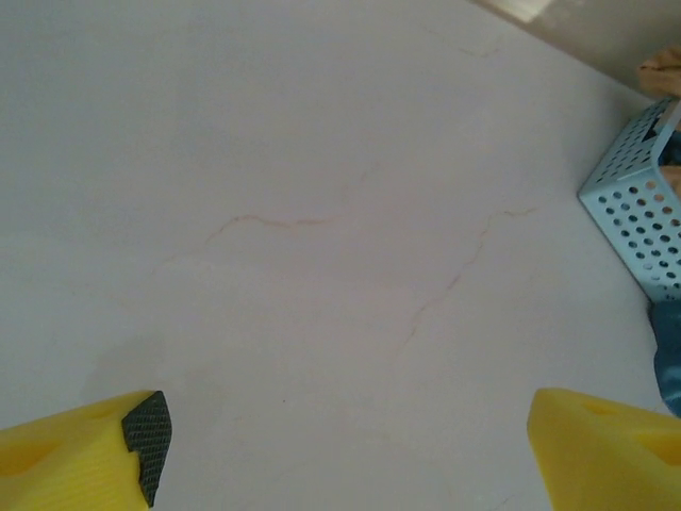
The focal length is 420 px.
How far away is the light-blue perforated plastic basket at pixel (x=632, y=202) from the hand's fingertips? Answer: Roughly 17.0 inches
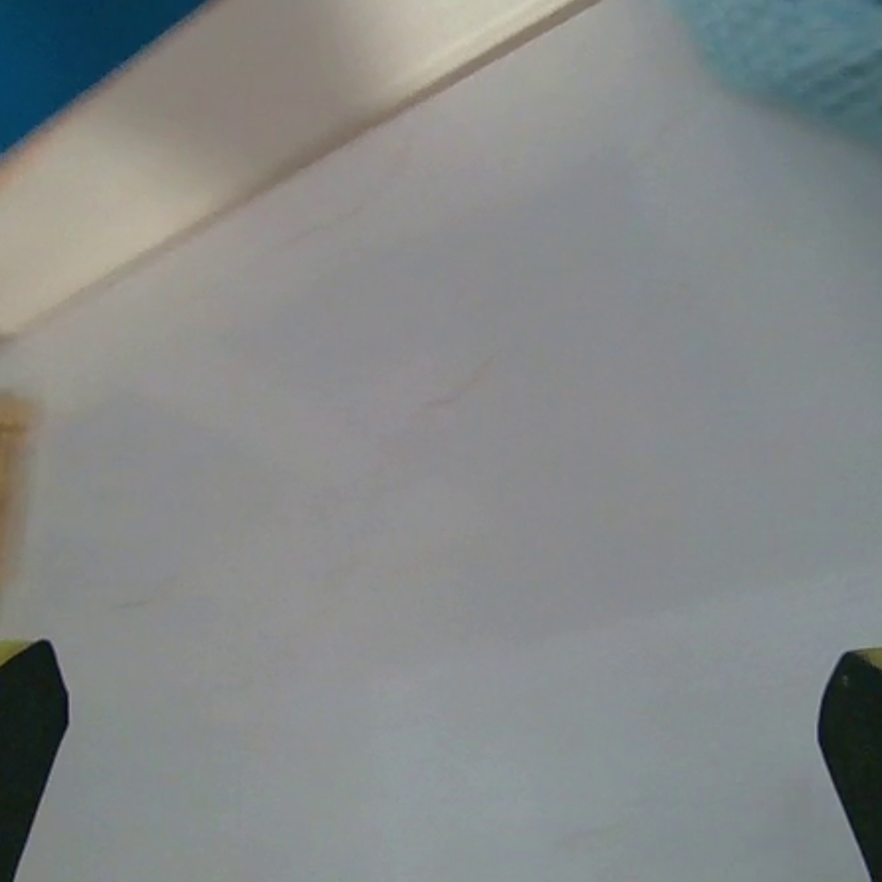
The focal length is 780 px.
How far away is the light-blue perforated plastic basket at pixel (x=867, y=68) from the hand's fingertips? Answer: Roughly 12.2 inches
